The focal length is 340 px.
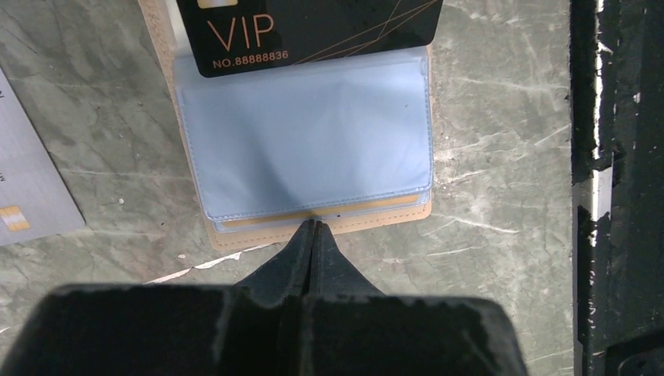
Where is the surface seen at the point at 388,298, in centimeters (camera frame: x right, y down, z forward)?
(0.6, 1.1, 3.3)

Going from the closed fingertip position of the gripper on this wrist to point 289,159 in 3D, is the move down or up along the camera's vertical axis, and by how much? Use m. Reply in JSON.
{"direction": "up", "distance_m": 0.029}

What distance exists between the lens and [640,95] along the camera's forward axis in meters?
0.154

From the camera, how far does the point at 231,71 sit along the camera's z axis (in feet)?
0.370

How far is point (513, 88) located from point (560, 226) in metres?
0.083

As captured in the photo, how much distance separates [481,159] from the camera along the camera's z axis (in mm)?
159

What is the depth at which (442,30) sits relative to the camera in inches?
5.30

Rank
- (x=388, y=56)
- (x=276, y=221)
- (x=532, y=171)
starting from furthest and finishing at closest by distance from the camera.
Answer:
(x=532, y=171), (x=276, y=221), (x=388, y=56)

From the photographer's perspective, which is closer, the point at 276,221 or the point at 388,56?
the point at 388,56

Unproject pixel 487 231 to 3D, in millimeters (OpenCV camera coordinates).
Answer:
(81, 21, 175)

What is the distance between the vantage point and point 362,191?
0.140 metres

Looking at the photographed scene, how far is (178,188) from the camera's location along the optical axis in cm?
14.8

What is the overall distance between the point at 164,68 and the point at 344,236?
0.346 ft

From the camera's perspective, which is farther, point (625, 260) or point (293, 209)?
point (625, 260)

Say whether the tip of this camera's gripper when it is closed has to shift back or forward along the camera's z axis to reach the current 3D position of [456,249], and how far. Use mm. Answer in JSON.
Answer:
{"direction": "forward", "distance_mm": 28}

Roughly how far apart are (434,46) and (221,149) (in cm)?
9.4

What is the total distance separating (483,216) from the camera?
0.561 ft

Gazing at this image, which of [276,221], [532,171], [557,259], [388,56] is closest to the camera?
[388,56]

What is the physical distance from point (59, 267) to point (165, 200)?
0.206ft

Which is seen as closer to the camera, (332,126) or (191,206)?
(332,126)

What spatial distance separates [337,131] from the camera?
130 mm

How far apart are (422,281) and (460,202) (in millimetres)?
48

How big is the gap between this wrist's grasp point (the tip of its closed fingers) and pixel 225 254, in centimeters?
4.9

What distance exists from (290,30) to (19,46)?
0.330 ft

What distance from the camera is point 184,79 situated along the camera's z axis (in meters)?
0.119

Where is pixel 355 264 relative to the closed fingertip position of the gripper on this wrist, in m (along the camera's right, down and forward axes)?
(0.019, 0.021, 0.024)

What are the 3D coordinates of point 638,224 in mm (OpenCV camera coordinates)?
(167, 19, 182)
